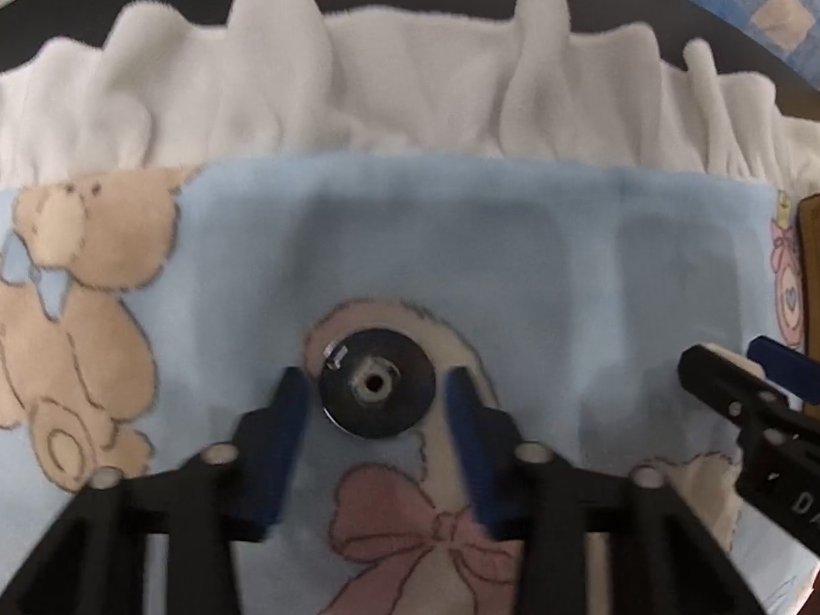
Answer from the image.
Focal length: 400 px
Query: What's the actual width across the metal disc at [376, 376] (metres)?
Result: 0.036 metres wide.
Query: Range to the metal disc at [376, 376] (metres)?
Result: Roughly 0.120 metres from the viewpoint.
